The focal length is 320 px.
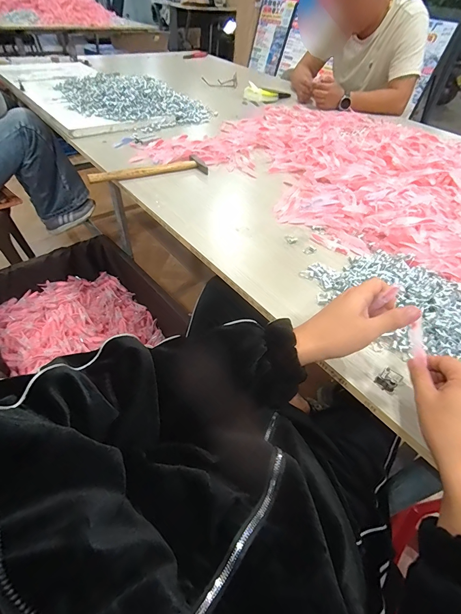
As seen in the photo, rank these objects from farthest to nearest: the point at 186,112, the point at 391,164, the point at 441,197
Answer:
the point at 186,112 → the point at 391,164 → the point at 441,197

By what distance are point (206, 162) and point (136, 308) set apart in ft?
1.787

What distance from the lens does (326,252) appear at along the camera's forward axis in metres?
0.583

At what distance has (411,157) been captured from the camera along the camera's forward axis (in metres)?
0.777

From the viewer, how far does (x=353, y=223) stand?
62.1 cm

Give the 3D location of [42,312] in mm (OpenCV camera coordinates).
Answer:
(-596, 19, 1012)

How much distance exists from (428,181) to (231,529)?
2.649 ft

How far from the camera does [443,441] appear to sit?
0.971ft

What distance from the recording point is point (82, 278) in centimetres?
115.8

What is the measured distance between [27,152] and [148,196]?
2.260 feet

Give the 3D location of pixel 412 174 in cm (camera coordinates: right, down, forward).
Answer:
(43.3, -31.6, 76.0)

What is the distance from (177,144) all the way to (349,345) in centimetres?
76.0

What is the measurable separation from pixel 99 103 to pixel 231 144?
435mm

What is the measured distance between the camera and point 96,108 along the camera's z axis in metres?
0.943

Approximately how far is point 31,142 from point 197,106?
56.7 cm

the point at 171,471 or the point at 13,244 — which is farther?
the point at 13,244

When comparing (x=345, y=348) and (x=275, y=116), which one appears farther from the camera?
(x=275, y=116)

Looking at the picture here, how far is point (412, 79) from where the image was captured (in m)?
1.233

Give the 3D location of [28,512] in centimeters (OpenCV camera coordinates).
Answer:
(-13.1, 13.3, 20.7)

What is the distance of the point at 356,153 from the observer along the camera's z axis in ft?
2.650

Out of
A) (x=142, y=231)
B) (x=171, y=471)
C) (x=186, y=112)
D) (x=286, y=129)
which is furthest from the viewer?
(x=142, y=231)

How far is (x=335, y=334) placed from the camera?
1.111 ft

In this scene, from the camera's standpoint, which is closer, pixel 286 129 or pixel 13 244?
pixel 286 129
